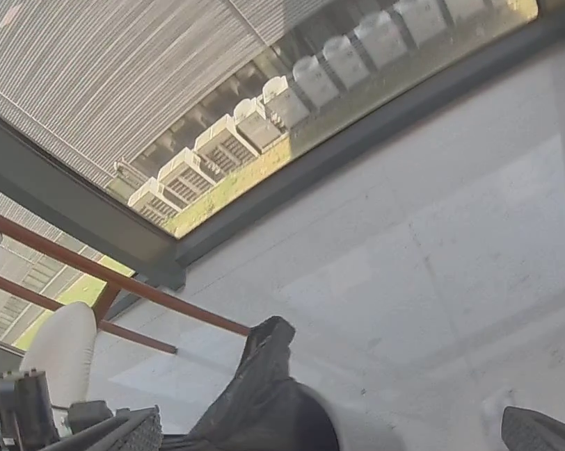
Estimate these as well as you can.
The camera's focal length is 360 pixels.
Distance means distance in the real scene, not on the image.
Q1. From the spot at column 65, row 162, how far is the spot at column 540, row 185? Round it. Use a full sentence.
A1. In the real scene, the spot at column 65, row 162 and the spot at column 540, row 185 are separated by 47 in, point to point.

Q2. the depth at the spot at column 120, row 404? Round it. Use a full sentence.
A2. The spot at column 120, row 404 appears at a camera distance of 45 in.

Q3. How far away does the spot at column 193, row 55 sit from the point where this was shot? Round it. Use a full sentence.
A3. The spot at column 193, row 55 lies at roughly 32 in from the camera.

Q4. Find the depth of the spot at column 444, row 319. Round it. Use a full sentence.
A4. The camera is separated from the spot at column 444, row 319 by 24 in.

